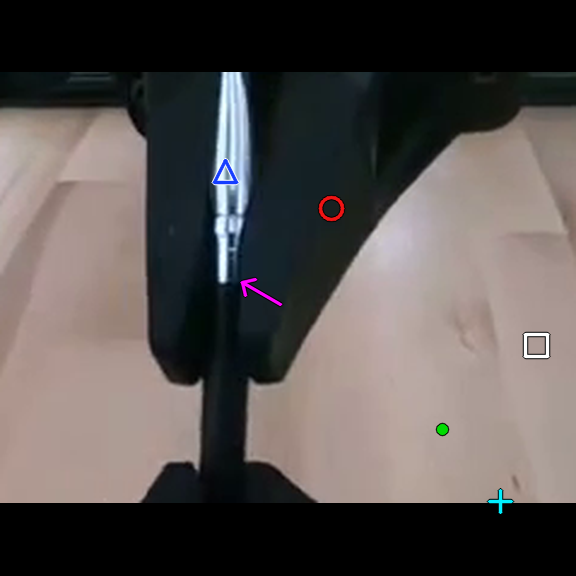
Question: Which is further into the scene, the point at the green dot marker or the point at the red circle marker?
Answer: the point at the green dot marker

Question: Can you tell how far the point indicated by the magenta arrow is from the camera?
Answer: approximately 10.2 cm

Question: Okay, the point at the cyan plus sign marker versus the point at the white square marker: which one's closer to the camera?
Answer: the point at the cyan plus sign marker

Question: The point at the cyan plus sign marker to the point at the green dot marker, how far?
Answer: approximately 3.6 cm

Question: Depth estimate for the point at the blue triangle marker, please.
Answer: approximately 10.7 cm

